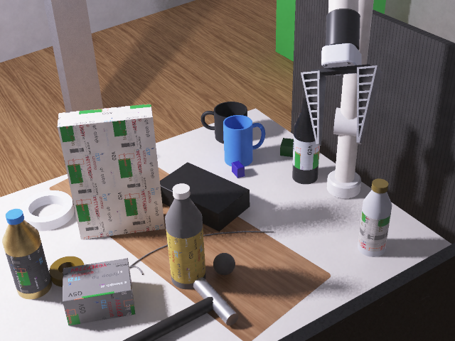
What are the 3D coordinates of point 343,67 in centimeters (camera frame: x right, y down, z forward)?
(16.9, -15.0, 91.5)

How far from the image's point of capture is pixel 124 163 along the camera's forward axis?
1.23 m

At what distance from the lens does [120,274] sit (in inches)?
44.99

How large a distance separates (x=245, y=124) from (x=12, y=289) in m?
0.65

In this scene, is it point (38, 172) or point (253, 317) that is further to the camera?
point (38, 172)

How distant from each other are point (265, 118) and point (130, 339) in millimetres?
821

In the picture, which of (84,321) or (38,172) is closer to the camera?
(84,321)

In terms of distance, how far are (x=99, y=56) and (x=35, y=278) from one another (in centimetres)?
293.0

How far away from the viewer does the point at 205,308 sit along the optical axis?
112.6 cm

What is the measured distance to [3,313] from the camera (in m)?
1.16

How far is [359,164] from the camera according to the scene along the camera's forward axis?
167.3 cm

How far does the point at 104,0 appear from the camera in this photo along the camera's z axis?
418.0 centimetres

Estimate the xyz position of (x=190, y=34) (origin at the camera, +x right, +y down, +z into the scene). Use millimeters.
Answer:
(-246, -898, 4160)

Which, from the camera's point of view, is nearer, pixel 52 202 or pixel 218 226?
pixel 218 226

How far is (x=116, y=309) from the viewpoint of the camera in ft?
3.70

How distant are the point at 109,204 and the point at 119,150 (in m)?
0.13

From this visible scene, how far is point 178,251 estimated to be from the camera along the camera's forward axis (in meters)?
1.14
